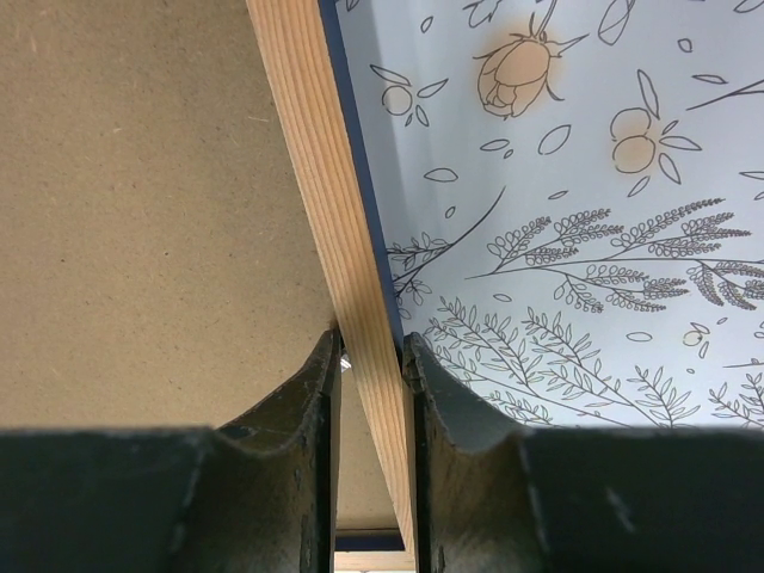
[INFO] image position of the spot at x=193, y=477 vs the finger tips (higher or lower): lower
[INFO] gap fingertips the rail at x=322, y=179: 2in
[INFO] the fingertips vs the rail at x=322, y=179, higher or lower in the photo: lower
